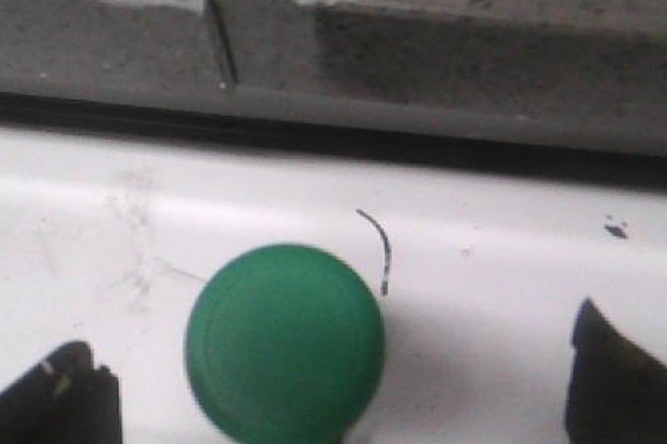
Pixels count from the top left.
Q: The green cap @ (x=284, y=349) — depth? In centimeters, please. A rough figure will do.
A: Its depth is about 14 cm.
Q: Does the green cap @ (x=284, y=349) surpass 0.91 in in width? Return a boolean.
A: true
